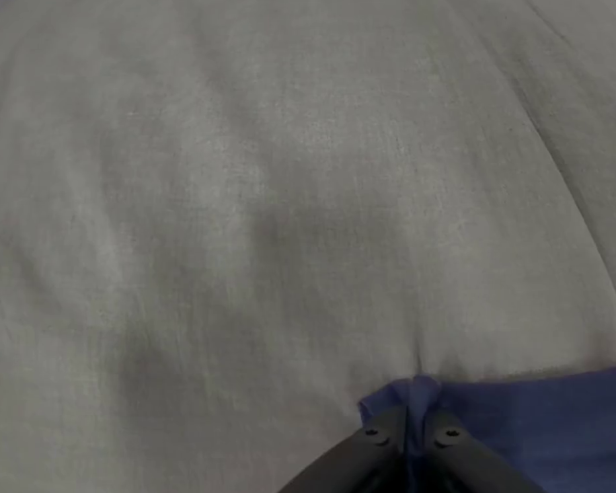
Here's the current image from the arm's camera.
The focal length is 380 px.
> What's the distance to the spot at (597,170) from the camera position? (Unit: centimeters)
12
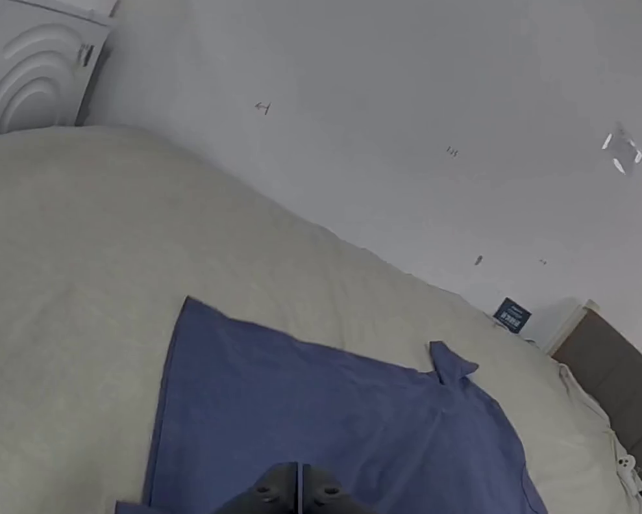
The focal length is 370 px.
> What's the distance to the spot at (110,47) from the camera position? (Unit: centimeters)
109
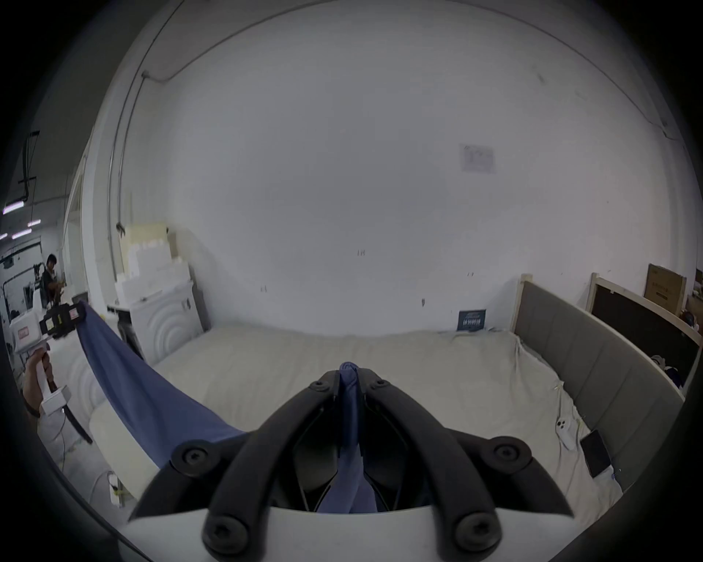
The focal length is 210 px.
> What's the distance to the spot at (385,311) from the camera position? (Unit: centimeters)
118
